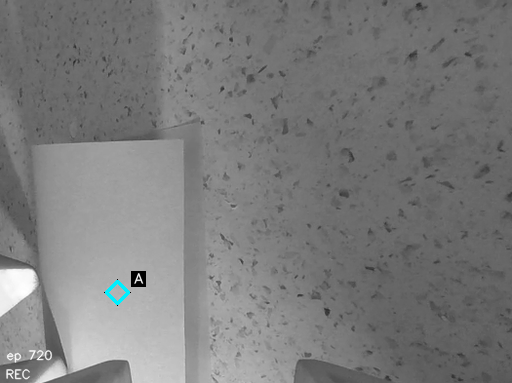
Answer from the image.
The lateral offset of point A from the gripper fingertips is 40 mm left.
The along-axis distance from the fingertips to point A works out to 70 mm.
